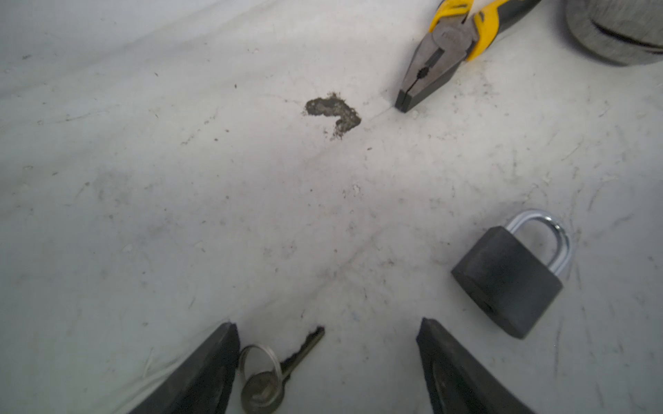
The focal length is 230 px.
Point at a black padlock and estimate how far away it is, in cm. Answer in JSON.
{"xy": [512, 285], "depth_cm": 9.2}
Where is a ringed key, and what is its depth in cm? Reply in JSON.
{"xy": [263, 393], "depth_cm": 9.1}
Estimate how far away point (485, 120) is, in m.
0.127
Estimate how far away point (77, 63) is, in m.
0.144
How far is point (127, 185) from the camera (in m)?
0.120
